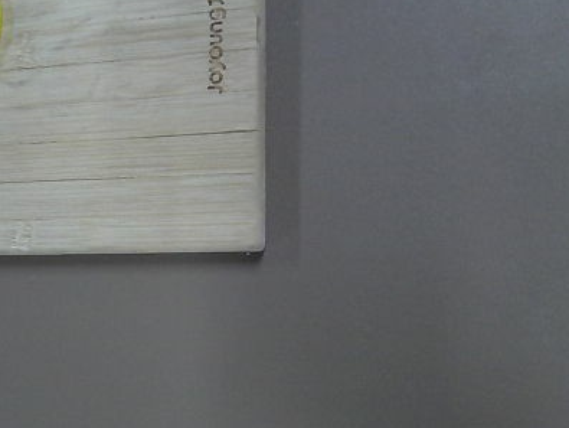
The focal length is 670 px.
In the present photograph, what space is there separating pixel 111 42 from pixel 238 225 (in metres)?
0.13

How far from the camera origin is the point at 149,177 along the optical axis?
37.0 cm

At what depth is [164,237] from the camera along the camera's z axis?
0.36m

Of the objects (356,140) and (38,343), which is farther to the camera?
(38,343)

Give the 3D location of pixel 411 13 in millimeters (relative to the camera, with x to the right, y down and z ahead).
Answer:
(67, -105, 363)

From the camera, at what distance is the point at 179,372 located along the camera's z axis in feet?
1.22

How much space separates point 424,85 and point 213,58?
0.372ft

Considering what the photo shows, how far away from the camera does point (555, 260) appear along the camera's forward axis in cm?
33.5

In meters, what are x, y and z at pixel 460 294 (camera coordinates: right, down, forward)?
(0.090, 0.041, 0.343)

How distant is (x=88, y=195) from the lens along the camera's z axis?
1.236ft

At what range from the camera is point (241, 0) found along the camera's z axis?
0.37 m

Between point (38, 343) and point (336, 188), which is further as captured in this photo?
point (38, 343)

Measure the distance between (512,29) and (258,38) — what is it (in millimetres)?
130

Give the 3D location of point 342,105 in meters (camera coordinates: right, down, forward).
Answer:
(0.031, -0.058, 0.366)

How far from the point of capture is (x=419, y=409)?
341 mm

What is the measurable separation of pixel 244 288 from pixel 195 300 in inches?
1.17

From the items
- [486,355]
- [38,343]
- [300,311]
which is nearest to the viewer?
[486,355]

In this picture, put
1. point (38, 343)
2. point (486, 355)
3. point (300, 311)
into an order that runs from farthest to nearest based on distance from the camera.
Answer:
point (38, 343)
point (300, 311)
point (486, 355)

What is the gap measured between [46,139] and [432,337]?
244mm

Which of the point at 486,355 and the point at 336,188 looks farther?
the point at 336,188

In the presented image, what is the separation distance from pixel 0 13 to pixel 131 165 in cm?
12.7

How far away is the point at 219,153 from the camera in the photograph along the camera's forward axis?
0.36 metres

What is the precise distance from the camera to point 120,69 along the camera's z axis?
14.94 inches
